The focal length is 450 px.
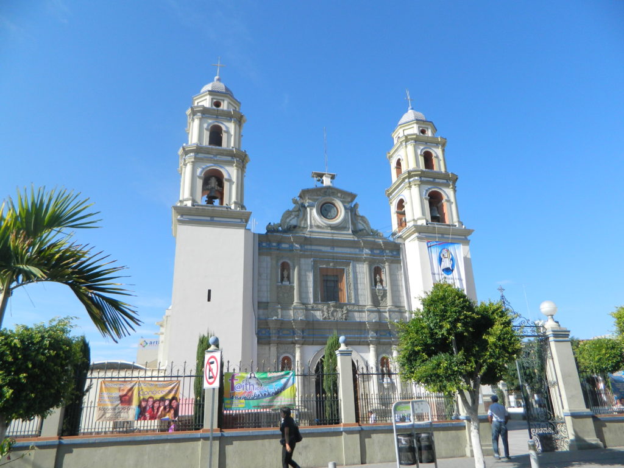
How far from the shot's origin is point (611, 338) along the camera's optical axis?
19672mm

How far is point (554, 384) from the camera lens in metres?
12.7

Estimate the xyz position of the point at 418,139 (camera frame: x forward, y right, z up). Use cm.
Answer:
(2656, 628, 553)

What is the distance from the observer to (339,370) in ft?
38.8

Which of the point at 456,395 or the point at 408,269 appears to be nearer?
the point at 456,395

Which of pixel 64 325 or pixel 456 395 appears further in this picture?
pixel 456 395

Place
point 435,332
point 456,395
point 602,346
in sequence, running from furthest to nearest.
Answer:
1. point 602,346
2. point 456,395
3. point 435,332

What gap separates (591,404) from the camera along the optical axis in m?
12.8

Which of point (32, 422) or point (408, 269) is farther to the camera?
point (408, 269)

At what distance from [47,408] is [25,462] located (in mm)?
3301

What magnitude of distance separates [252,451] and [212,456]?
926mm

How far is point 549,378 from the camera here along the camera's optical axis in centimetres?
1289

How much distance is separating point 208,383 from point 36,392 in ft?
8.93

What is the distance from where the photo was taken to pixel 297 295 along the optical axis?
848 inches

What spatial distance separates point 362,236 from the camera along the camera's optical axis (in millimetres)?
24094

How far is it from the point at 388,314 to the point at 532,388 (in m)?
9.64

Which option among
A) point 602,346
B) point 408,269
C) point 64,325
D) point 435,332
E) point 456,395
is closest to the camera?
point 64,325

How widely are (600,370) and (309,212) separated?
15.0 m

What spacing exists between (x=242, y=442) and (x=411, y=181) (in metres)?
18.0

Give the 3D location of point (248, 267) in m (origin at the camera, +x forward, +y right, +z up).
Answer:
(21.16, -2.95, -1.58)

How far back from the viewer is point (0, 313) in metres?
6.40

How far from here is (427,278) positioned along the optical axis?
2244cm

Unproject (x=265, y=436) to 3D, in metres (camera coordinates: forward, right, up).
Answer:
(10.72, -1.11, -4.80)
